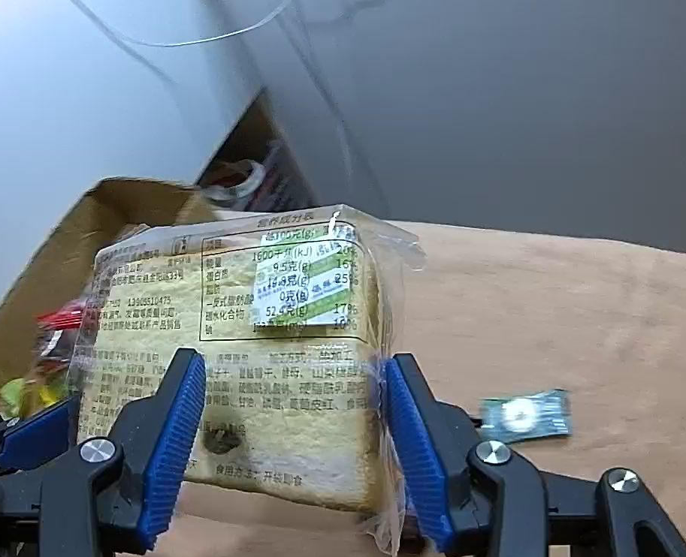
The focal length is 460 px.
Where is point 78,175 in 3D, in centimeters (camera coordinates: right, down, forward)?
(-32.3, -12.5, 49.2)

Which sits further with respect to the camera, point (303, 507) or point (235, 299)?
point (303, 507)

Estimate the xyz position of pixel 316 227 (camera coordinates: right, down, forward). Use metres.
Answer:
(-0.007, -0.014, 0.124)

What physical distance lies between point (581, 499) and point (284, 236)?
0.098 metres

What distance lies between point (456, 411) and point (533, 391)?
6.24 inches

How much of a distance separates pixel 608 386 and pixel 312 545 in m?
0.176

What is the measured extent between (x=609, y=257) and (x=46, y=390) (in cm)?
41.4

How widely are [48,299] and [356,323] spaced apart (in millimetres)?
377

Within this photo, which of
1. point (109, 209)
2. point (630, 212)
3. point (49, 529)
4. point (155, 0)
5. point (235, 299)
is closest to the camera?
point (49, 529)

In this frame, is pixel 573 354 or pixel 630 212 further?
pixel 630 212

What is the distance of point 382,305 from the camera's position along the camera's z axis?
0.394 feet

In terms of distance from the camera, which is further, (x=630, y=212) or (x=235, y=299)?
(x=630, y=212)

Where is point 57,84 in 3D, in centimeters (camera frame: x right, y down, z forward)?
(-33.4, -22.8, 43.6)

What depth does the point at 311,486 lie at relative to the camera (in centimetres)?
10.6

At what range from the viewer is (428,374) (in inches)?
9.98

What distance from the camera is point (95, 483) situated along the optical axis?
0.064 meters

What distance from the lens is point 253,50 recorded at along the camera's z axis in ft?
2.355

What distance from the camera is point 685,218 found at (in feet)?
2.125

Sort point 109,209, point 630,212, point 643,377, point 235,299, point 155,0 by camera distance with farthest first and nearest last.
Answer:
1. point 630,212
2. point 155,0
3. point 109,209
4. point 643,377
5. point 235,299

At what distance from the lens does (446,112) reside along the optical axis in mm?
692

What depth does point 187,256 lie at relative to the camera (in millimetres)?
138

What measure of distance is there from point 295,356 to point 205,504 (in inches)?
7.37

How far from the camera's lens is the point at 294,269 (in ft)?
0.402
